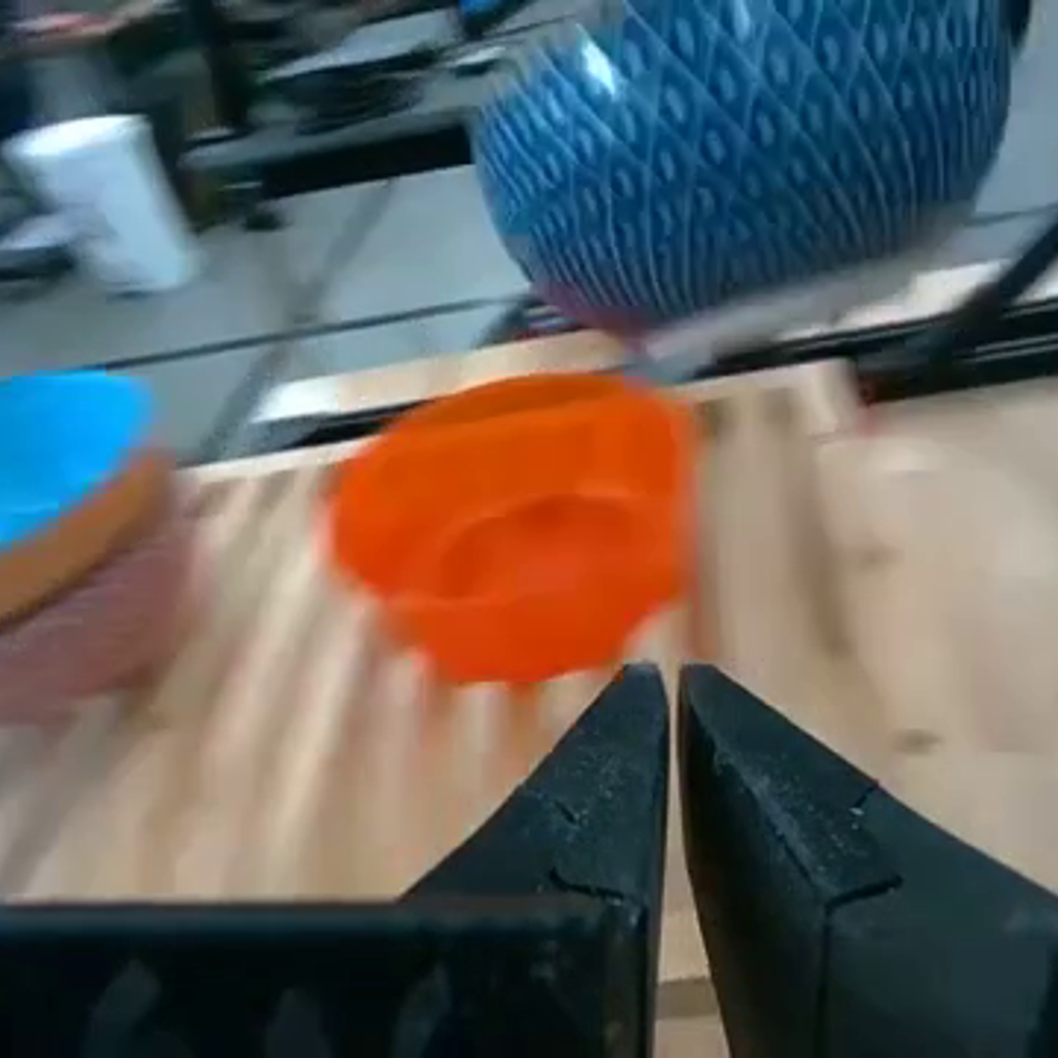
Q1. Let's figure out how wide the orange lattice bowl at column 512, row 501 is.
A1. About 0.112 m across.

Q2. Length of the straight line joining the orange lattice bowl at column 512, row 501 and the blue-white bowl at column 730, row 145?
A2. The distance is about 0.200 m.

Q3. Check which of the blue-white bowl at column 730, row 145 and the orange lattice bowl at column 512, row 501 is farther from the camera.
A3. Looks like the orange lattice bowl.

